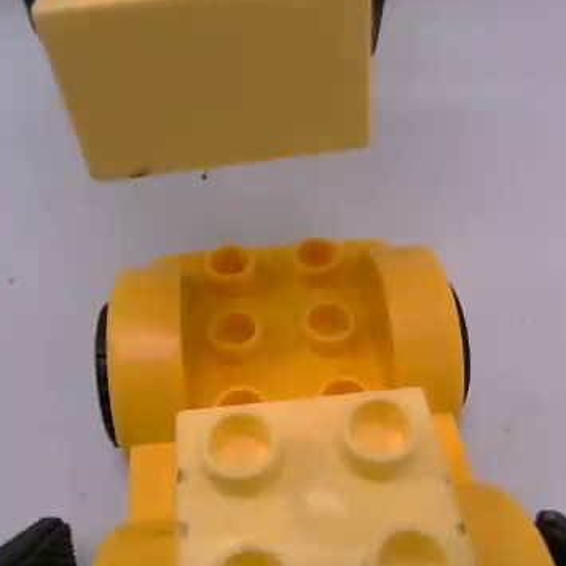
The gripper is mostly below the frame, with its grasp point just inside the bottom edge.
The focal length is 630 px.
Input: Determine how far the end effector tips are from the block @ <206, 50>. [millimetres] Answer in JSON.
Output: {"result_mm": 71}
